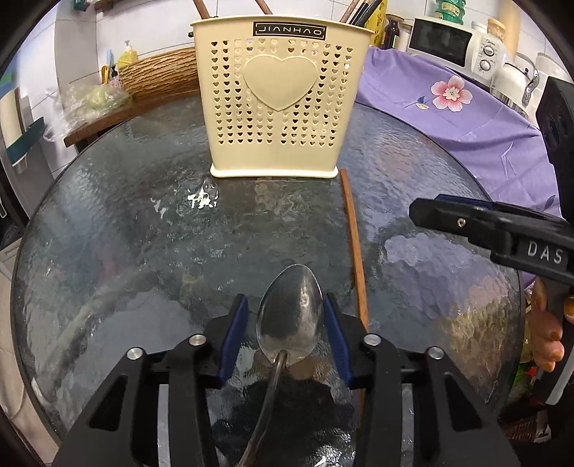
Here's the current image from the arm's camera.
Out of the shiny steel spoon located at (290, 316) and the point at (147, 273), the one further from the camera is the point at (147, 273).
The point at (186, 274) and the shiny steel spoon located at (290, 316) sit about 8.0 centimeters from each other.
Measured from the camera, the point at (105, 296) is 12.1 centimeters away.
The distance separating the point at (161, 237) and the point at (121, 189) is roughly 11.4 centimeters.
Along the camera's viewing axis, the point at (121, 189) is 19.8 centimeters out.
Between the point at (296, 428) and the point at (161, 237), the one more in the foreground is the point at (296, 428).
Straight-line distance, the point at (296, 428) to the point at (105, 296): 15.8 centimeters.
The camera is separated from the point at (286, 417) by 9.1 centimeters.
